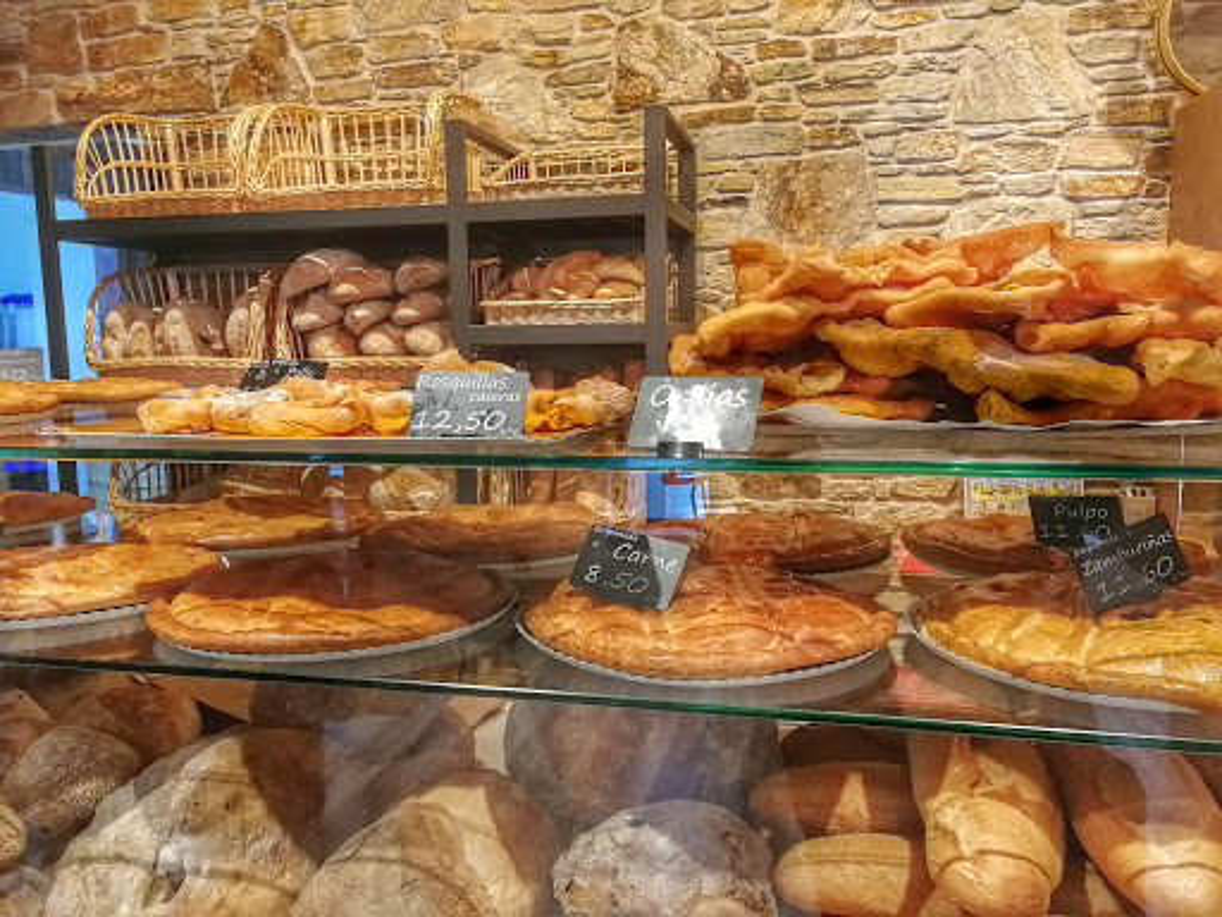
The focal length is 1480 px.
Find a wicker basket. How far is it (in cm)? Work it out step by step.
Pixel: (349, 154)
Endpoints: (244, 168), (478, 103)
Apparent span = sqrt((478 - 244)^2 + (168 - 103)^2) = 243 px
Actual span ≈ 44.9 cm
Depth = focal length * actual span / apparent span = 1480 * 44.9 / 243 = 273.5 cm
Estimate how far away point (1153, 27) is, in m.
2.573
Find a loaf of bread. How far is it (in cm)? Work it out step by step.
Pixel: (633, 758)
Endpoints: (507, 758), (779, 758)
Apparent span = 779 - 507 = 272 px
Actual span ≈ 24.7 cm
Depth = focal length * actual span / apparent span = 1480 * 24.7 / 272 = 134.4 cm
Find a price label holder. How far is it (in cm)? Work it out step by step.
Pixel: (695, 411)
Endpoints: (633, 414), (757, 409)
Apparent span = sqrt((757 - 633)^2 + (414 - 409)^2) = 124 px
Actual span ≈ 9.9 cm
Depth = focal length * actual span / apparent span = 1480 * 9.9 / 124 = 118.2 cm
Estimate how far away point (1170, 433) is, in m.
1.141
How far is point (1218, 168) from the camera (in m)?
2.401
